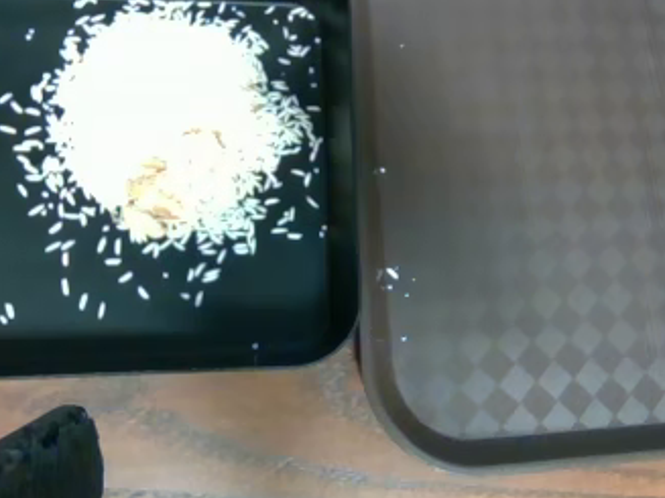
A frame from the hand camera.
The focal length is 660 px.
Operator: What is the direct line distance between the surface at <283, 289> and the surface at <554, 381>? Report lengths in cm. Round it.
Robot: 13 cm
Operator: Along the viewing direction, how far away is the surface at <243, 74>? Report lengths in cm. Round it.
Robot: 31 cm
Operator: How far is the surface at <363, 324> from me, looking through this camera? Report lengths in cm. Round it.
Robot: 28 cm
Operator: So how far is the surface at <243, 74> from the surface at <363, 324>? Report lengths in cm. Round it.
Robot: 13 cm
